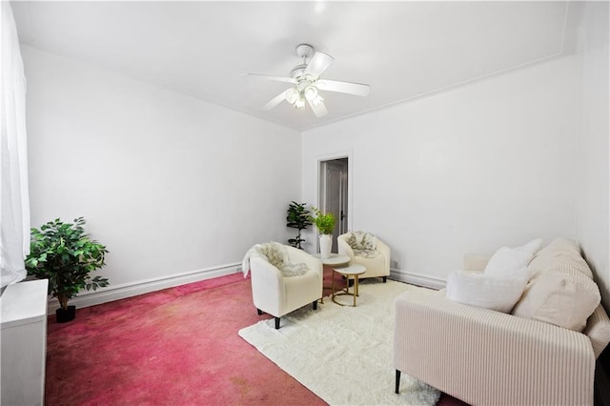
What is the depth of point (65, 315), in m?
2.598
